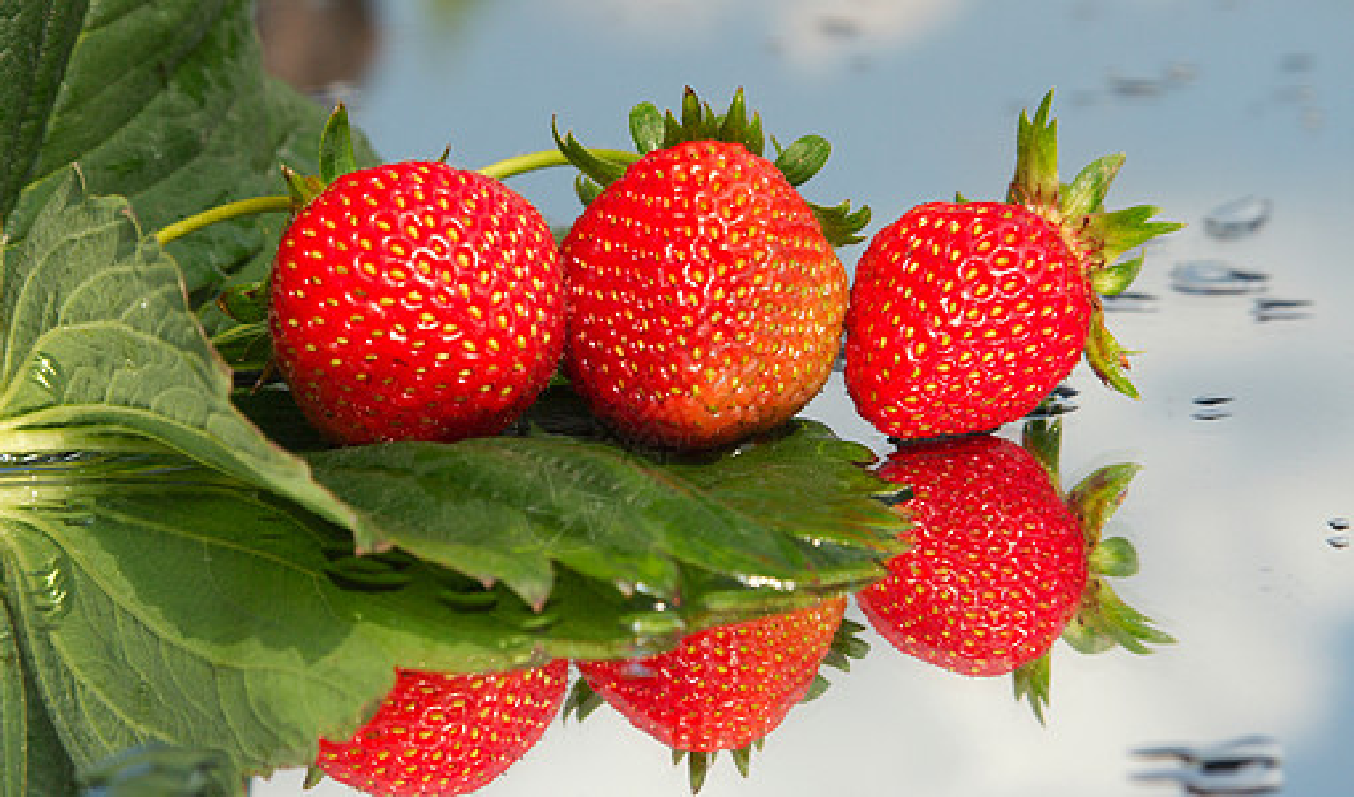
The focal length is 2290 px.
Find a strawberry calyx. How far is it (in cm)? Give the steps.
Location: (723, 131)
Endpoints: (553, 123), (869, 208)
Apparent size = √((869 − 553)² + (208 − 123)²) = 327 px
True size ≈ 3.7 cm
Depth = focal length × true size / apparent size = 2290 × 3.7 / 327 = 25.9 cm
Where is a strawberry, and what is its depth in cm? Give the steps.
Location: (702, 282)
Endpoints: (688, 447), (739, 94)
Apparent size = √((739 − 688)² + (447 − 94)²) = 357 px
True size ≈ 3.9 cm
Depth = focal length × true size / apparent size = 2290 × 3.9 / 357 = 25.0 cm
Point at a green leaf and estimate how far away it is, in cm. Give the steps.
Location: (619, 511)
Endpoints: (317, 474), (896, 527)
Apparent size = √((896 − 317)² + (527 − 474)²) = 581 px
True size ≈ 5.5 cm
Depth = focal length × true size / apparent size = 2290 × 5.5 / 581 = 21.7 cm
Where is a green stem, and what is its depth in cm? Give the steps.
Location: (545, 163)
Endpoints: (479, 171), (638, 155)
Apparent size = √((638 − 479)² + (171 − 155)²) = 160 px
True size ≈ 1.9 cm
Depth = focal length × true size / apparent size = 2290 × 1.9 / 160 = 27.2 cm
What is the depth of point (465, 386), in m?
0.243
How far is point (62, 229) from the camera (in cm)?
22.4
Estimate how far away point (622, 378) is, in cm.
25.1
